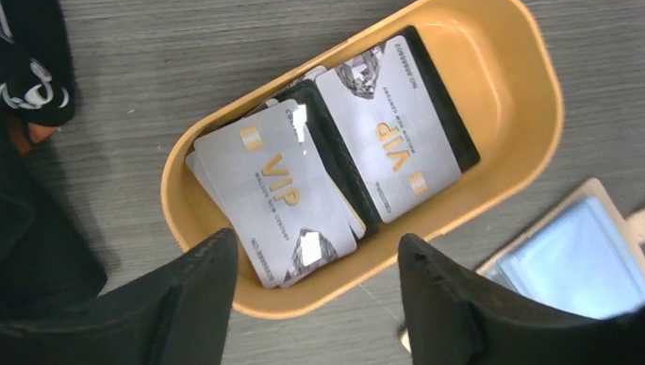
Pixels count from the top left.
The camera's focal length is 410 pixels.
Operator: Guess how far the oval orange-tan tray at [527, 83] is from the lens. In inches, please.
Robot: Depth: 8.1in.
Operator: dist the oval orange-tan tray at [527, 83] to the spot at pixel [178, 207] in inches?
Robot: Just about 7.1in.
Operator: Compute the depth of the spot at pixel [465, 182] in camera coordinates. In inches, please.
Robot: It's 8.9in away.
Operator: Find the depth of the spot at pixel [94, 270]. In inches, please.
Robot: I'd say 8.1in.
